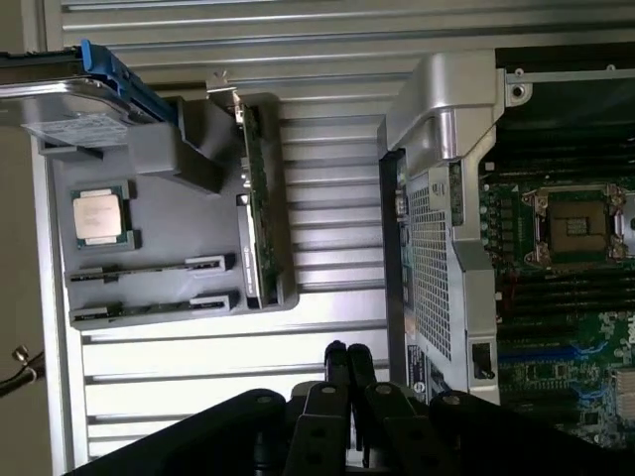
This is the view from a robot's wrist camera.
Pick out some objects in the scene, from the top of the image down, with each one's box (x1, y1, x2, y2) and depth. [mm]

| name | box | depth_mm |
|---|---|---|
| hard drive | [0, 40, 179, 149] | 229 |
| open computer chassis | [378, 44, 635, 448] | 358 |
| gray plastic tray | [50, 95, 298, 329] | 364 |
| green expansion card | [237, 105, 280, 307] | 297 |
| green expansion card | [479, 146, 635, 448] | 359 |
| CPU processor | [70, 181, 138, 250] | 350 |

